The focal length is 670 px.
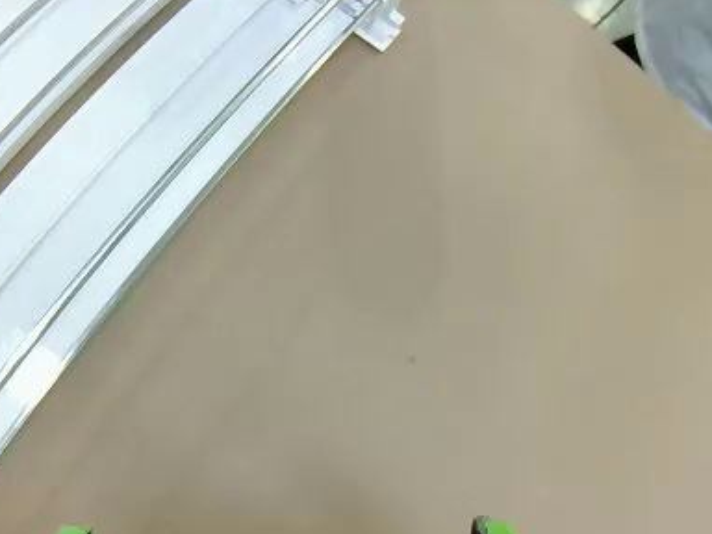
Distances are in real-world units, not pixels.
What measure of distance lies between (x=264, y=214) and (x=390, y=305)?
0.06 metres

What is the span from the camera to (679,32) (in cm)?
64.3

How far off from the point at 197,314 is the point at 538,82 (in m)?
0.20

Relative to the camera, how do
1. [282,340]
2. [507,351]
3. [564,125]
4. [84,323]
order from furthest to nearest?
[564,125]
[507,351]
[282,340]
[84,323]

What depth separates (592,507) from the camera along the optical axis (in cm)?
27.5

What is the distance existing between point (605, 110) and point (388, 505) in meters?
0.23

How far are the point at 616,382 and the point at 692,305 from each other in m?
0.07

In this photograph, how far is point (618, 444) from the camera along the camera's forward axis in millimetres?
286

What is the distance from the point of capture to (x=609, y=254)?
0.31 m

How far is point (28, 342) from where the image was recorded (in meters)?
0.23

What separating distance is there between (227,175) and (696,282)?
23.9 cm

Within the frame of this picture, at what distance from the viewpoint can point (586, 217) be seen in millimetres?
313

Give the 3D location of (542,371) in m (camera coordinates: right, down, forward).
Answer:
(0.082, 0.044, 0.285)

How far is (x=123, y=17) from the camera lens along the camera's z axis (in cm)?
27.7

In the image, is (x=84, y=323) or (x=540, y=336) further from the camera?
(x=540, y=336)

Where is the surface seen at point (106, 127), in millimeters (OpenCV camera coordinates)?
(-101, -59, 260)

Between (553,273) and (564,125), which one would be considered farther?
(564,125)

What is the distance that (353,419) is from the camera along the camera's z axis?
10.18 inches

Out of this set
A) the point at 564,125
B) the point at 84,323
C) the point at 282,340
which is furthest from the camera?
the point at 564,125

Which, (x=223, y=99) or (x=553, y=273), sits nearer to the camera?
(x=223, y=99)

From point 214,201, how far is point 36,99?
0.292 feet

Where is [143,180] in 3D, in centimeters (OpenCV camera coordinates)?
(-8.4, -3.5, 25.8)

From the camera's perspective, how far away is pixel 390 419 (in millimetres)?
262
